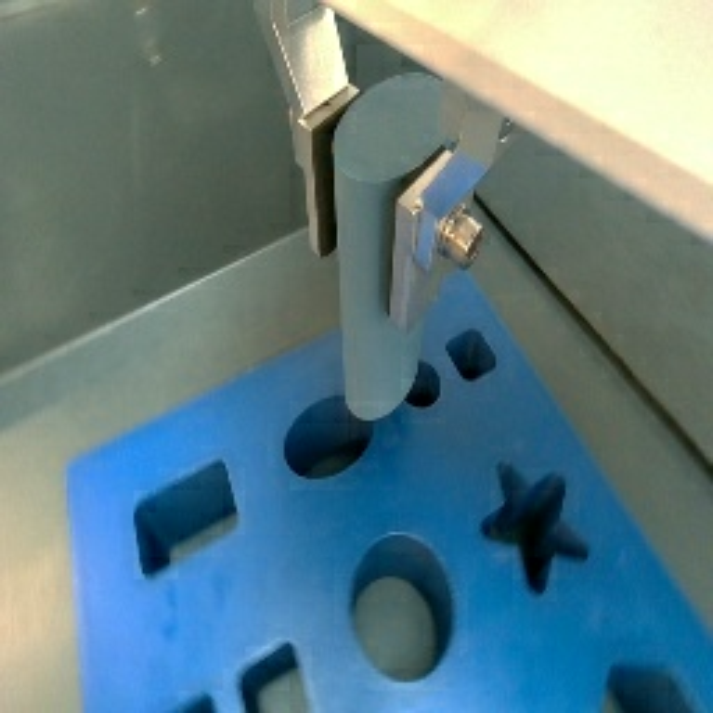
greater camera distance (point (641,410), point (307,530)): point (641,410)
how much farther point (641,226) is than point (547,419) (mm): 63
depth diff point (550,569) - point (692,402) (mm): -76
